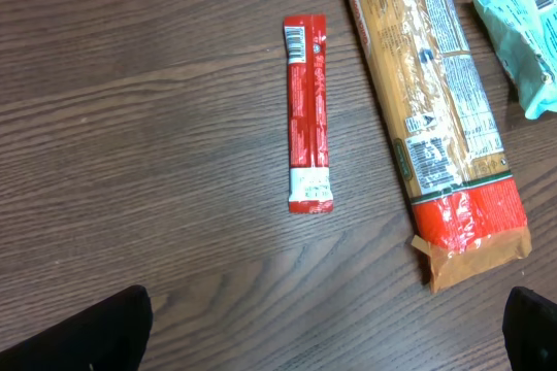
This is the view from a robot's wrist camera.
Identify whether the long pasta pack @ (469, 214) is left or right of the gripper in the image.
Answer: right
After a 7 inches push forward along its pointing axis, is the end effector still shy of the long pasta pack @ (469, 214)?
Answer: no
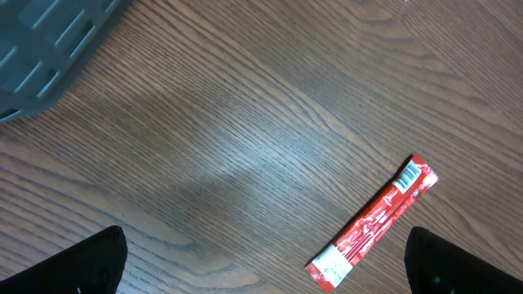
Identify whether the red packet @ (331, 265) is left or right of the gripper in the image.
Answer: right
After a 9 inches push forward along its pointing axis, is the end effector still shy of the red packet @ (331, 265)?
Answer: no
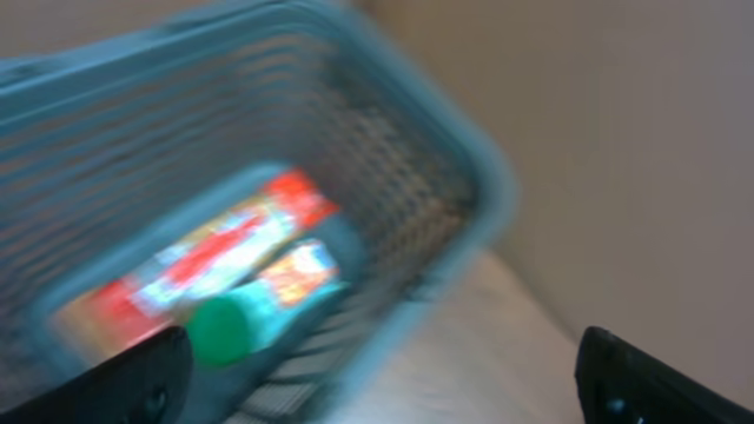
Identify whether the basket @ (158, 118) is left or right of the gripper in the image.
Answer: left
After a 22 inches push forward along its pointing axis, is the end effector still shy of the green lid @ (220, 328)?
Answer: no
